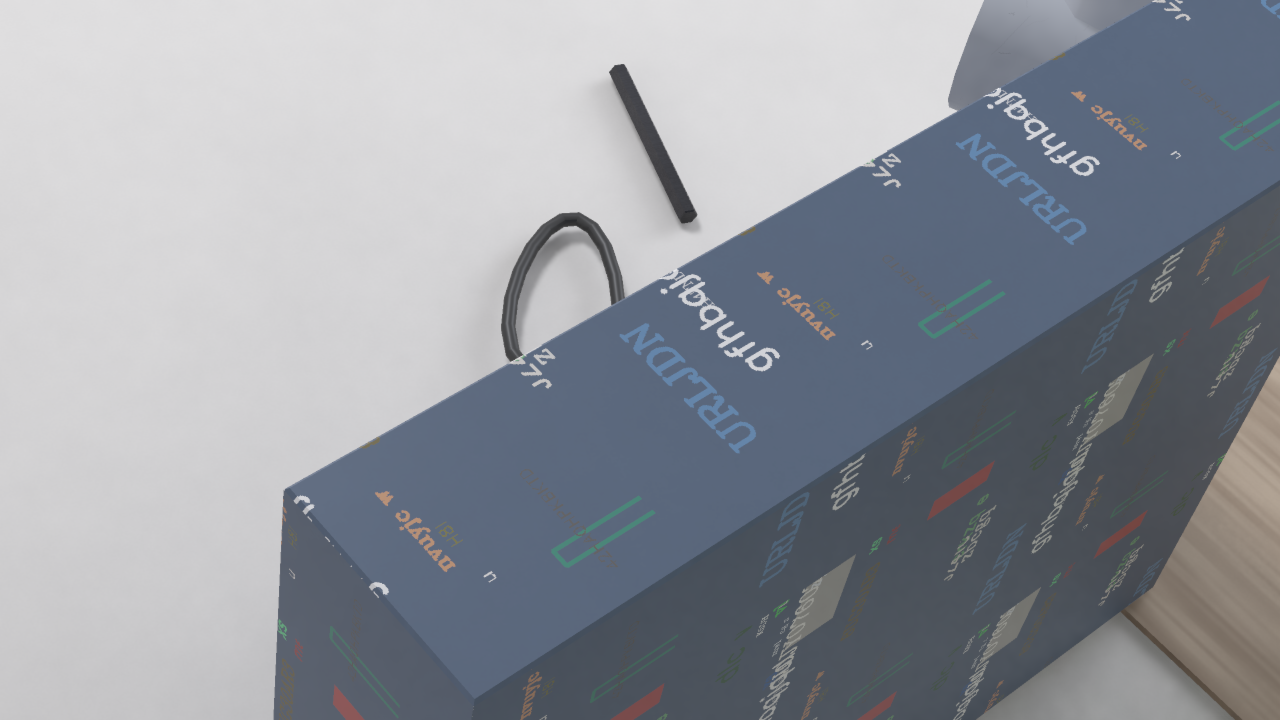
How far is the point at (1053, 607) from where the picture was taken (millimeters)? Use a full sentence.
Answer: The point at (1053, 607) appears at a camera distance of 658 millimeters.
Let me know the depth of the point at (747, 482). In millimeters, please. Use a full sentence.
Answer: Relative to the camera, the point at (747, 482) sits at a depth of 463 millimeters.
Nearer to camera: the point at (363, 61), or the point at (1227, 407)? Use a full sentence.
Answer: Checking the point at (363, 61) against the point at (1227, 407), the one with less depth is the point at (1227, 407).
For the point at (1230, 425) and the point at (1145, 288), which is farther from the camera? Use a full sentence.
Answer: Depth comparison of the point at (1230, 425) and the point at (1145, 288): the farther is the point at (1230, 425).
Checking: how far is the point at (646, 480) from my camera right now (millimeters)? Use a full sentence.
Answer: From the lens, the point at (646, 480) is about 459 millimeters away.
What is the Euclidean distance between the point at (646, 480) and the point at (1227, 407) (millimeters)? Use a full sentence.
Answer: Measured in 3D, the distance from the point at (646, 480) to the point at (1227, 407) is 238 millimeters.
